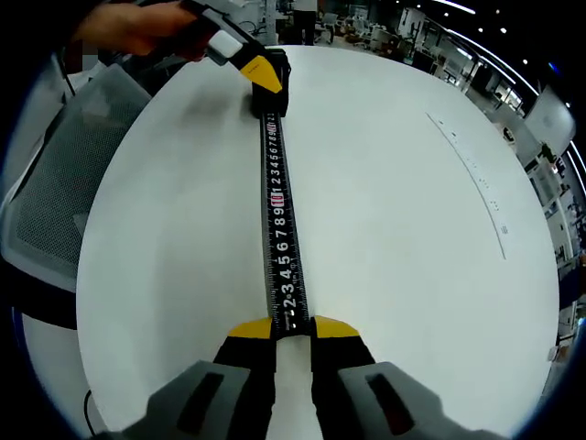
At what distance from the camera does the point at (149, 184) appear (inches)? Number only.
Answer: 6.7
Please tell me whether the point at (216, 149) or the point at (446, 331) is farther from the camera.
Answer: point at (216, 149)
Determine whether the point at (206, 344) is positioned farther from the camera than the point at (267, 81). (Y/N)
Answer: N
